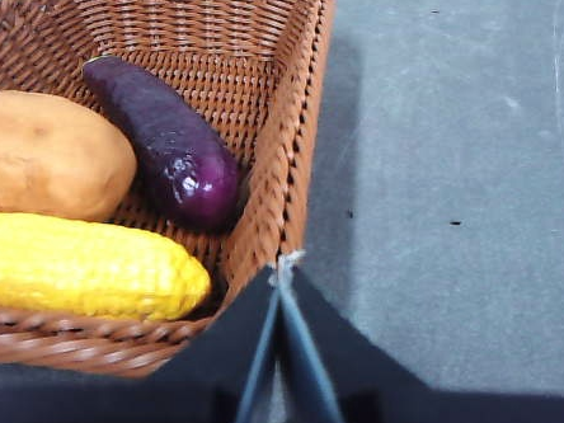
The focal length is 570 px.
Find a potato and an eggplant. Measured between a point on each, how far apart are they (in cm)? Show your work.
Potato: pixel (15, 151), depth ≈ 22.4 cm
Eggplant: pixel (188, 168), depth ≈ 24.5 cm
Offset across the image ≈ 6.4 cm
Depth offset = 24.5 - 22.4 = 2.1 cm
Straight-line distance = √(offset across the image² + depth offset²) = √(6.4² + 2.1²) = 6.7 cm
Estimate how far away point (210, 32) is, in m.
0.384
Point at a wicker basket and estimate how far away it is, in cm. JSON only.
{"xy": [235, 34], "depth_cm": 38.3}
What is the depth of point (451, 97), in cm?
37.3
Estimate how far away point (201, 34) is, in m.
0.386
